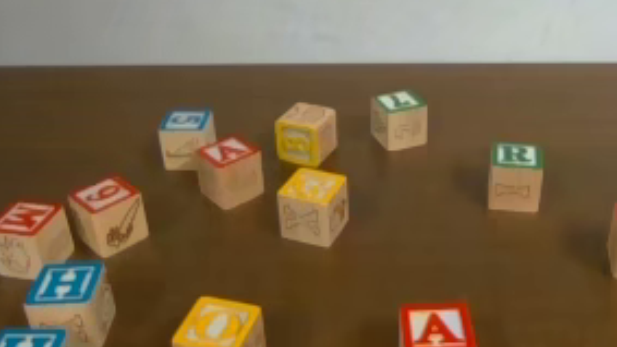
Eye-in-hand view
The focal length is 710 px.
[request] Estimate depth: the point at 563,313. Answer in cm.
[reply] 34.6
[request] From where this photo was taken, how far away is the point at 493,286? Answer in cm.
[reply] 36.7
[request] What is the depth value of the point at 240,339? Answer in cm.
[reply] 30.6
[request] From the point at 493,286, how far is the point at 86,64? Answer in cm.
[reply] 44.6
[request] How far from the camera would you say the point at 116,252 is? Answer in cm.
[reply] 41.3
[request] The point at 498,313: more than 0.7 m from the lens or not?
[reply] no
